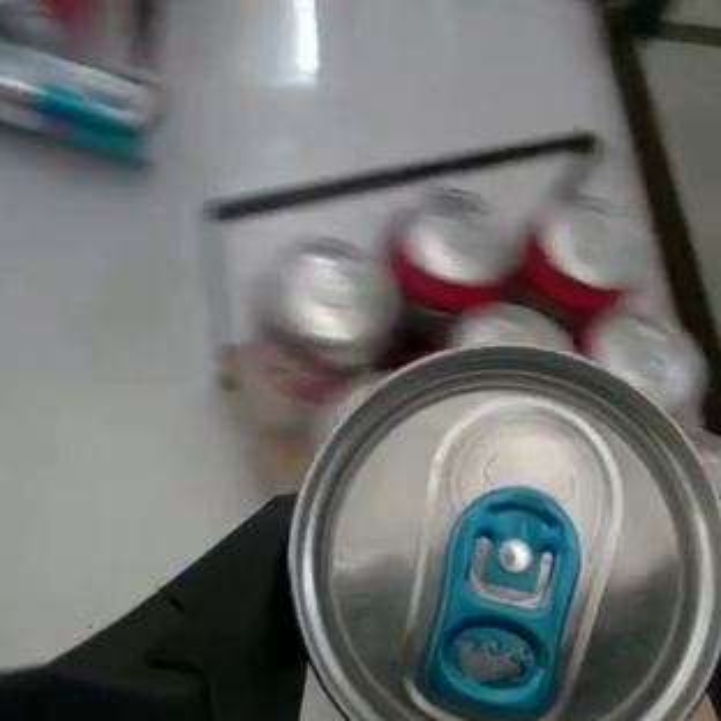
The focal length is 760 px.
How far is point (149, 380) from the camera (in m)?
0.48
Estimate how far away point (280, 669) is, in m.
0.09
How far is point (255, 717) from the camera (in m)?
0.08
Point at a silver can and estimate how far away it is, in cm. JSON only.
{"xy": [509, 551], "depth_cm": 8.7}
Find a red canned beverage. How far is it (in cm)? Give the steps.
Location: (449, 234)
Opposite edges: (400, 294), (498, 221)
Apparent span = √((498 − 400)² + (294 − 221)²) = 122 px
Physical span ≈ 6.1 cm
Depth = focal length × physical span / apparent span = 760 × 6.1 / 122 = 38.0 cm
